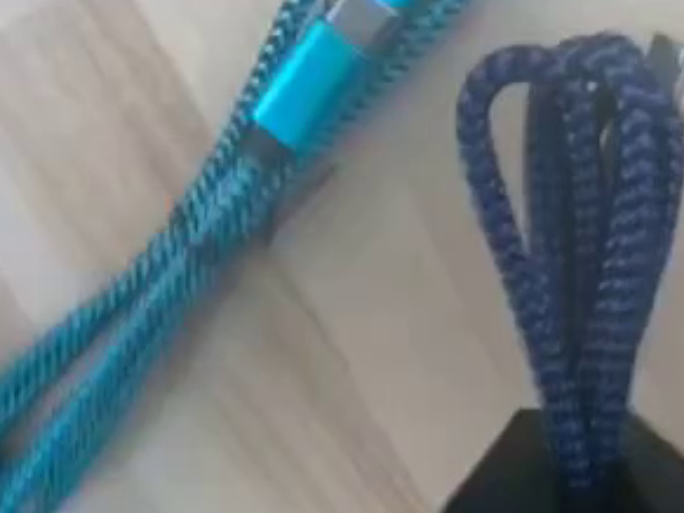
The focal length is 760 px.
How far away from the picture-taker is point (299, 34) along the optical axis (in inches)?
4.76

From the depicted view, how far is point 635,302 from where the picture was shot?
0.271ft

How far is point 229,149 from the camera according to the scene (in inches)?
4.85

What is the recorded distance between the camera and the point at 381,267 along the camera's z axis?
0.133 meters

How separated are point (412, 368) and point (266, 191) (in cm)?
3.9

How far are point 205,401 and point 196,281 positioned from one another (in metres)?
0.024

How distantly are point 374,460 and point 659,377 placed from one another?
54mm

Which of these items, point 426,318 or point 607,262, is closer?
point 607,262

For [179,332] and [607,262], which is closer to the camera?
[607,262]

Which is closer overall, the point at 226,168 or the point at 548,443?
the point at 548,443

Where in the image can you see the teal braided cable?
(203, 175)

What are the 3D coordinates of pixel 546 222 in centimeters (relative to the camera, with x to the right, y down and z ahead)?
(2.4, -0.4, 8.8)

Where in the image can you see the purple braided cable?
(584,175)

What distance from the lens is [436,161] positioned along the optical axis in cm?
12.8

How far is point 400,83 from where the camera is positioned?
0.416 feet

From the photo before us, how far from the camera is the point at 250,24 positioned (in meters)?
0.130

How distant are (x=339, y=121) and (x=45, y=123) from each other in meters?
0.051

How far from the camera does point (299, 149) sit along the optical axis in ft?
0.401

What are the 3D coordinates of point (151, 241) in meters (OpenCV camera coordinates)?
(-0.032, -0.002, 0.139)
